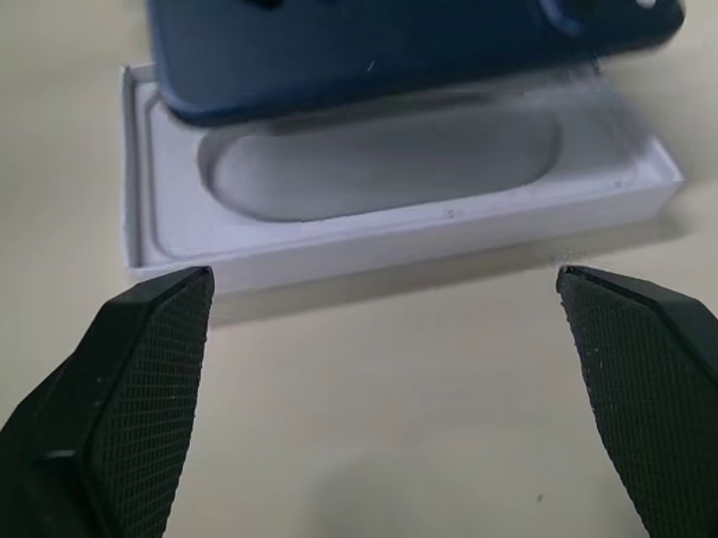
distance camera to point (342, 459): 0.143 metres
point (279, 195) distance from viewpoint: 0.194 metres
lens-to-point (573, 20) distance: 0.168 metres
lens-to-point (308, 286) distance: 0.176 metres
distance point (289, 2) to point (227, 255): 0.080 metres
point (289, 2) camera range: 0.163 metres
depth of point (227, 255): 0.170 metres
